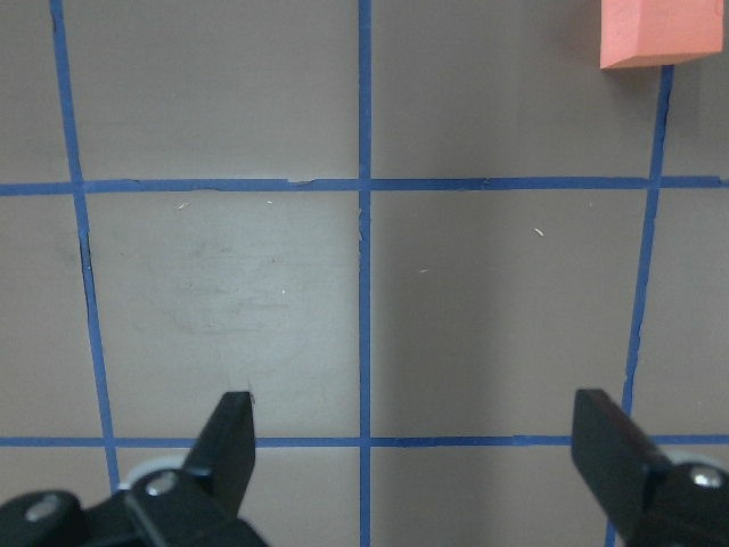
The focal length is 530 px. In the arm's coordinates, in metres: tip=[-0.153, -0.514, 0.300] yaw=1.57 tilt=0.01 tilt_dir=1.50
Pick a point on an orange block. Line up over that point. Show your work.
Orange block: pixel (646, 33)
Where the gripper would land: (389, 244)
Offset right in the picture ≈ 0.175 m
Offset up in the picture ≈ 0.151 m
Picture right, in the arm's axes = (cos(yaw), sin(yaw)) = (cos(1.57), sin(1.57)) = (0.001, 1.000)
Picture up, in the arm's axes = (-sin(yaw), cos(yaw)) = (-1.000, 0.001)
Move = offset right · picture right + offset up · picture up = 0.175 · (0.001, 1.000) + 0.151 · (-1.000, 0.001) = (-0.151, 0.175) m
Target = tip + move = (-0.153, -0.514) + (-0.151, 0.175) = (-0.304, -0.339) m
Distance to move = √((-0.151)² + 0.175²) = 0.231 m
Lined up already (within 0.02 m)? 0.231 ≥ 0.02, so no
